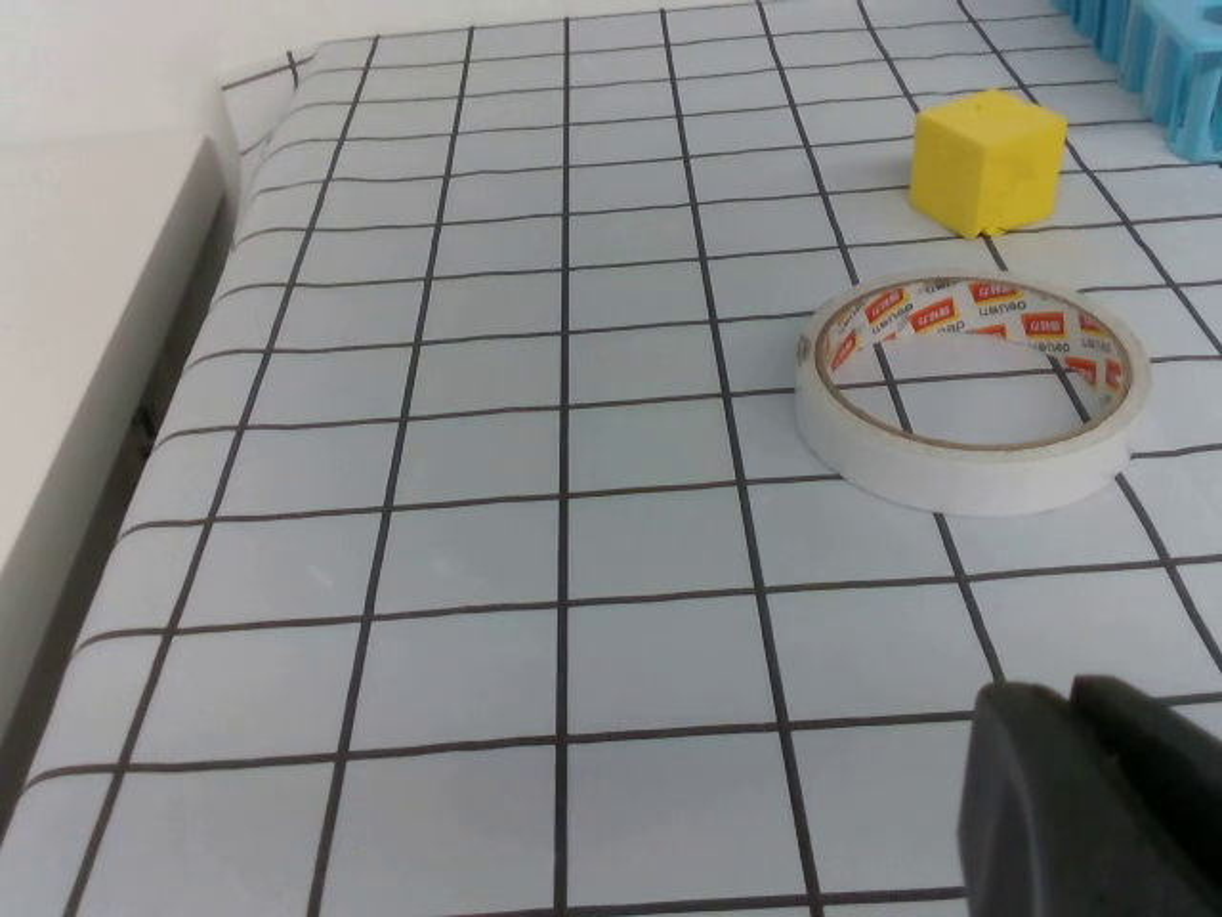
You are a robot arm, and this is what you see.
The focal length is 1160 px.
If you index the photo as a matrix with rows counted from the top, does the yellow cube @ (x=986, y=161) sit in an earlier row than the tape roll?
yes
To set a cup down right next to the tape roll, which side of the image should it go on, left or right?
right
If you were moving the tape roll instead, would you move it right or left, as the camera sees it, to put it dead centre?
left
